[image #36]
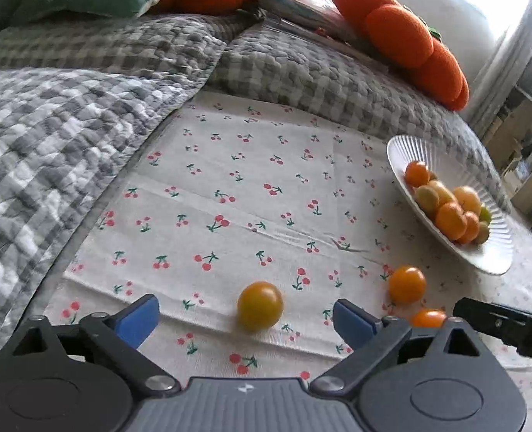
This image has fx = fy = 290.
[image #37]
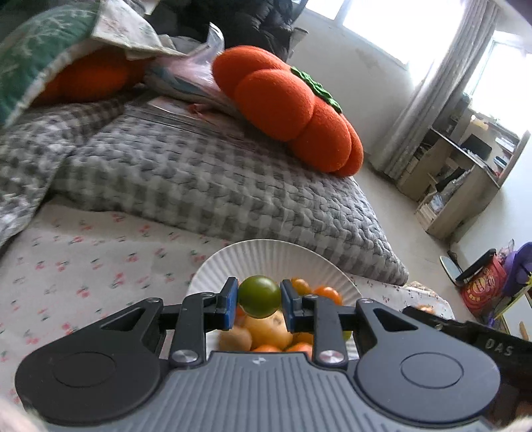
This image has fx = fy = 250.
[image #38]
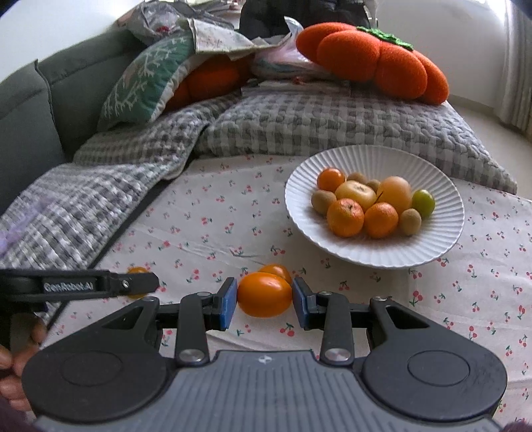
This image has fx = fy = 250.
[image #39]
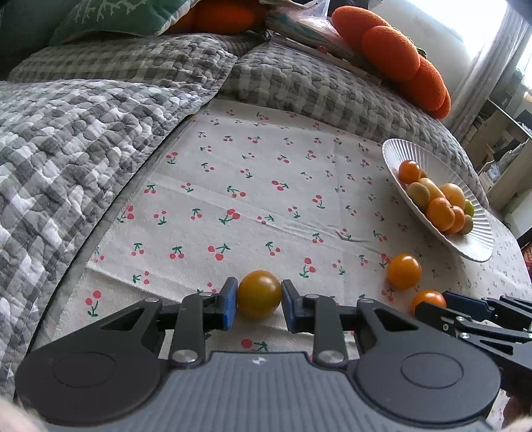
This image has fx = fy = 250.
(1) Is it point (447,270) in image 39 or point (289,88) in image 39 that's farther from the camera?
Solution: point (289,88) in image 39
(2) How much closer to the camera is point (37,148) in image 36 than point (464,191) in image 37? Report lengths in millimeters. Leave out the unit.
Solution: 1200
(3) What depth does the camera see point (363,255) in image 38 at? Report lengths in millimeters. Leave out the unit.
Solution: 203
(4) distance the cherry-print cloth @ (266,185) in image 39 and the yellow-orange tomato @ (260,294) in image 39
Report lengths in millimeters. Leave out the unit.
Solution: 128
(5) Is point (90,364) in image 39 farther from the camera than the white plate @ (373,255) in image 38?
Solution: no
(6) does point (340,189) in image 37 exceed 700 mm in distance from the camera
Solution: no
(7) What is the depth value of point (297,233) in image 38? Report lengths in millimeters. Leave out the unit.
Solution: 289
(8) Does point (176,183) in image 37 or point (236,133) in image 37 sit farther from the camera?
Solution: point (236,133) in image 37
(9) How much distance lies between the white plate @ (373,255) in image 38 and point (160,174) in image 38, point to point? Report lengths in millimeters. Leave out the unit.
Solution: 345
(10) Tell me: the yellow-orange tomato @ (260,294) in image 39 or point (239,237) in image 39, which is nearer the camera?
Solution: yellow-orange tomato @ (260,294) in image 39
